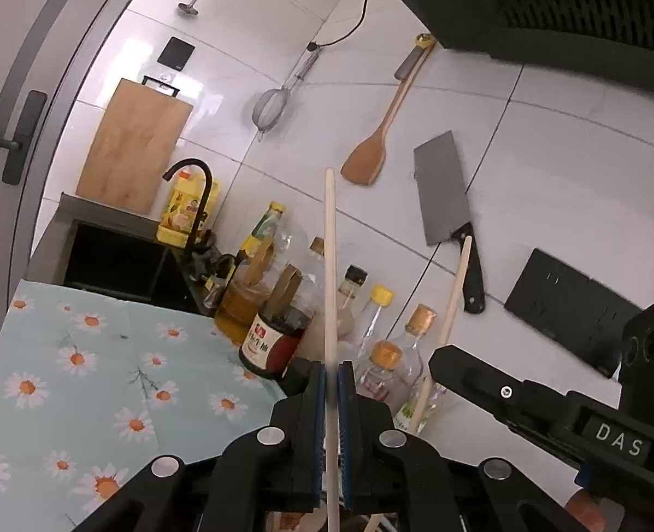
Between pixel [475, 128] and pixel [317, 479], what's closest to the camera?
Pixel [317, 479] is closer to the camera.

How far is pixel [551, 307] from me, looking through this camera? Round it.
Approximately 34 centimeters.

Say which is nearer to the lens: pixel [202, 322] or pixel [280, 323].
Pixel [280, 323] is the nearer one.

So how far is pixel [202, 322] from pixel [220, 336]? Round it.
Roughly 5 centimeters.

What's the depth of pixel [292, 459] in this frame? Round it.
Maybe 7 centimeters.

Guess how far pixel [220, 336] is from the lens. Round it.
It's roughly 62 centimeters from the lens.

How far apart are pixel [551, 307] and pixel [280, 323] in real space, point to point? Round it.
About 41 centimeters, straight-line.

